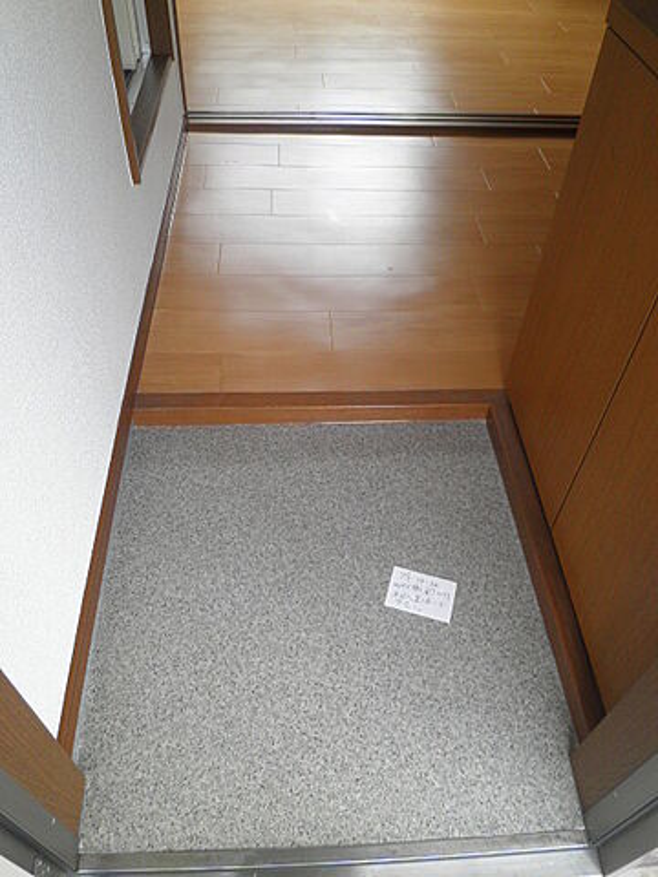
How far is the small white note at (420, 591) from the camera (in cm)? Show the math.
Edge pixels: (387, 586), (454, 604)
Physical size ≈ 12.9 cm
Apparent size = √((454 − 387)² + (604 − 586)²) = 69 px
Focal length ≈ 660 px
Depth = focal length × physical size / apparent size = 660 × 12.9 / 69 = 123.4 cm
